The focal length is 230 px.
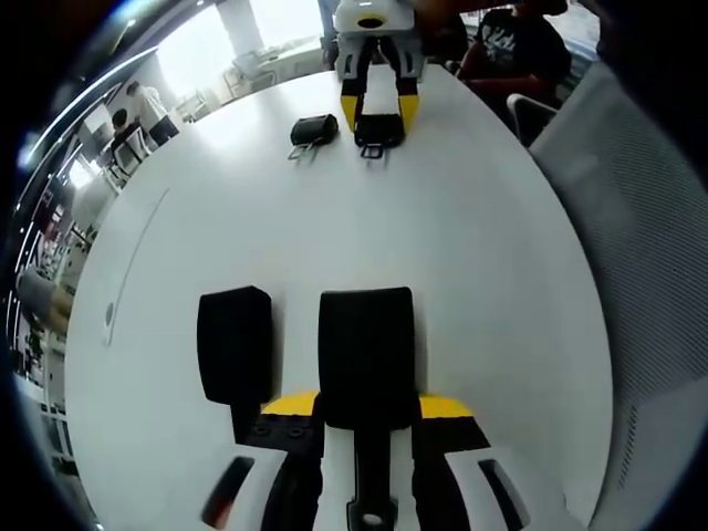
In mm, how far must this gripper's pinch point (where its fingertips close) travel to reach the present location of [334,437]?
47

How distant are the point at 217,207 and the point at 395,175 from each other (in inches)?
8.13

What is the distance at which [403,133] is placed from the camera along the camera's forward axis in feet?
0.723

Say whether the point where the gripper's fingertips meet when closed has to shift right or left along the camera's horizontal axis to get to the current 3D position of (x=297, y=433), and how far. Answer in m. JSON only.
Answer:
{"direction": "left", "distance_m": 0.028}

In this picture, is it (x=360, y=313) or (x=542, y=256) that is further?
(x=542, y=256)

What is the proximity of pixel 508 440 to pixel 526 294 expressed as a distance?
0.107 metres

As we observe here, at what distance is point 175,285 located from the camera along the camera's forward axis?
0.190 metres

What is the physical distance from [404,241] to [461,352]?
0.092 metres

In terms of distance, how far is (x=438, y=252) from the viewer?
16.9cm

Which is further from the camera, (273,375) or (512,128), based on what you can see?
(512,128)

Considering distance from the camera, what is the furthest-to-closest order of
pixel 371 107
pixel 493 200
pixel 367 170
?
pixel 371 107, pixel 367 170, pixel 493 200

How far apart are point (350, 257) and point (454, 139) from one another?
7.88 inches

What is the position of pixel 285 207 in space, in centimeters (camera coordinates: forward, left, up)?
(20.8, 7.6, 7.2)

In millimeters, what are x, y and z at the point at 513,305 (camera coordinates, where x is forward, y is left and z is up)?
(145, -108, -17)

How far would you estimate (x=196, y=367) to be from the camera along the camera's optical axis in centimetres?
15.2

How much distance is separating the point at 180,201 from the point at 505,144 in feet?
1.512

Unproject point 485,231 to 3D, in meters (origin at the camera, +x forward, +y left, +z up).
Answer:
(0.172, -0.099, 0.041)

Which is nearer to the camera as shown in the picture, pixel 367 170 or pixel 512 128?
pixel 367 170

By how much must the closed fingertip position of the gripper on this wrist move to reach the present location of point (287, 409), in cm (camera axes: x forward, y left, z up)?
(-3.1, 3.6, 0.4)

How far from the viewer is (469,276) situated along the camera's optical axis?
159mm

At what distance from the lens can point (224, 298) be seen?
0.140 meters

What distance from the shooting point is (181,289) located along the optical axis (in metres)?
0.187

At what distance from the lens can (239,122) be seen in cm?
35.2

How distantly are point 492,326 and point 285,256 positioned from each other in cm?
16.6

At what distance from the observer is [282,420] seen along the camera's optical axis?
76mm

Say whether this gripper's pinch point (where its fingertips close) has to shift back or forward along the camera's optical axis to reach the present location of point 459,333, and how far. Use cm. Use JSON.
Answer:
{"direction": "forward", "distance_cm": 2.8}

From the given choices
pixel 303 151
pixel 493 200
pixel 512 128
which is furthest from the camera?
pixel 512 128
